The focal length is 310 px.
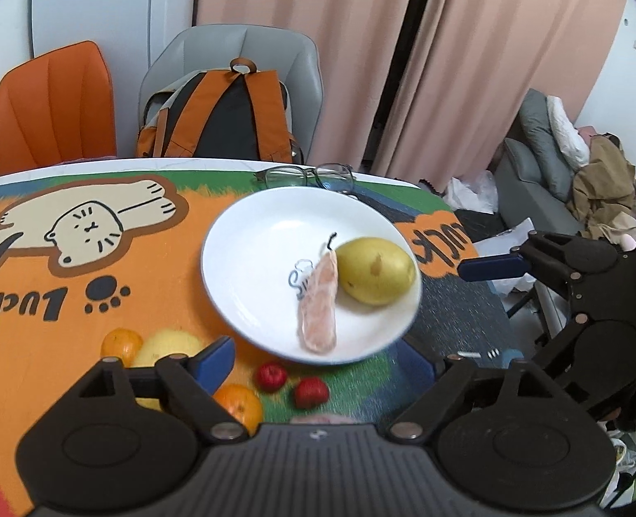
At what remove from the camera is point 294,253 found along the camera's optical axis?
31.8 centimetres

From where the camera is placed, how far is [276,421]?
0.212 meters

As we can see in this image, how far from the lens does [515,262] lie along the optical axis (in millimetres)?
185

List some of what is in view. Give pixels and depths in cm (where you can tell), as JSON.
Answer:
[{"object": "pale pink fruit segment", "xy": [319, 309], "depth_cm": 24.5}, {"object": "yellow fruit", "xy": [166, 350]}, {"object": "white plate", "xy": [254, 249], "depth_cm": 30.2}, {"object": "yellow pear", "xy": [376, 269], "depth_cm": 25.2}, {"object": "backpack", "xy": [221, 117], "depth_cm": 57.9}, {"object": "orange chair", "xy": [52, 109]}]

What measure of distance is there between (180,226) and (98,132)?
2.426ft

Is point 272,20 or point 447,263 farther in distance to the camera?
point 272,20

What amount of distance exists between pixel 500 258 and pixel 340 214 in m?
0.190

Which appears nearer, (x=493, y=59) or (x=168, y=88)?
(x=168, y=88)

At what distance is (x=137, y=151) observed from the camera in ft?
1.925

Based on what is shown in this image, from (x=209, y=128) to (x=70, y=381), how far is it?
0.540 meters

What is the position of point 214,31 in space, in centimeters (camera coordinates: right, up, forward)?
(-26.7, 59.2, 60.0)

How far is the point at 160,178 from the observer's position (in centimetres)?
37.4

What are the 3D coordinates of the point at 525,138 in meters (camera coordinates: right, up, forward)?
(1.353, 0.795, 1.552)

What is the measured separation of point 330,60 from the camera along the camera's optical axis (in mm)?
1198

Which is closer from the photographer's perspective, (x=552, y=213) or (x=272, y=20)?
(x=272, y=20)

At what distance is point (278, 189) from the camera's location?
0.330m

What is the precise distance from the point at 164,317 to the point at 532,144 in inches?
81.38

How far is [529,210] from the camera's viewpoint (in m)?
1.420
